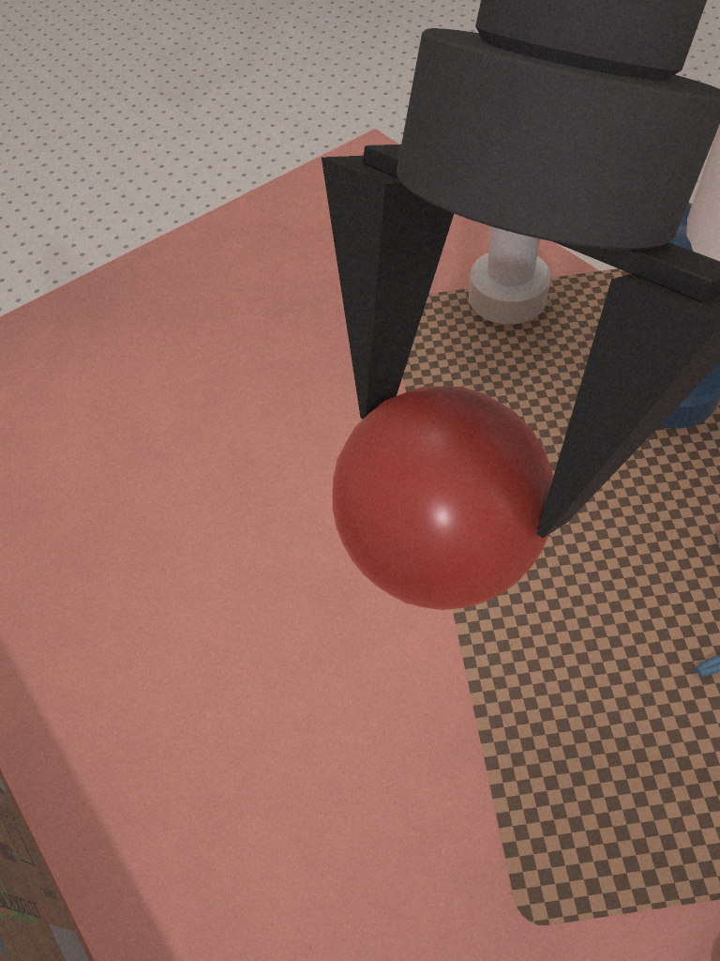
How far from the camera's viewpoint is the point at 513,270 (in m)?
0.673

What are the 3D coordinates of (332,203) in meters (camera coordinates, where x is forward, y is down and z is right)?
(0.259, -0.093, -0.009)

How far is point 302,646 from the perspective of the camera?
0.540m

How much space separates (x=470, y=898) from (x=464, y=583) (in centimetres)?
28.3

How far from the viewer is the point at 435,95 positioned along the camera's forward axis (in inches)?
7.64

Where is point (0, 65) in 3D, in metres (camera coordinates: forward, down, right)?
(2.402, -1.293, -1.121)

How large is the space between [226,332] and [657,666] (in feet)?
1.540

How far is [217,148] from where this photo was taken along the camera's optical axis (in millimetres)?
2057

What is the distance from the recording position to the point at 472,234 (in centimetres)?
78.8

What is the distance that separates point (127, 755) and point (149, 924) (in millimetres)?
101

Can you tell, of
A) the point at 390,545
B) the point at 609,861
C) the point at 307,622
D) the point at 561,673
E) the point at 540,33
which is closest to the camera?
the point at 540,33

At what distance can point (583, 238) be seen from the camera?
0.631ft

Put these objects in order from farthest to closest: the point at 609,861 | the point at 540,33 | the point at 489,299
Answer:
the point at 489,299, the point at 609,861, the point at 540,33

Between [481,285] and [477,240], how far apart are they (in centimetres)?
11.4

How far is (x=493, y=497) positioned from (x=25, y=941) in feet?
1.410

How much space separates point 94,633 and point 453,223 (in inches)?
21.01

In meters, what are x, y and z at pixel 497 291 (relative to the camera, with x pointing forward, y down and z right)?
(0.685, -0.168, 0.122)

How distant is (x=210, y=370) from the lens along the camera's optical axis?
2.298ft

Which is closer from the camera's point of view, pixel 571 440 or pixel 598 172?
pixel 598 172

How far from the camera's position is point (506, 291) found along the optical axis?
68.4cm

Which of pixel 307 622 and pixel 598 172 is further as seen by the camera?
pixel 307 622

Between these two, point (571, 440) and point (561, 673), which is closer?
point (571, 440)

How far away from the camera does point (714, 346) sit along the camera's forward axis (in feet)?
0.645
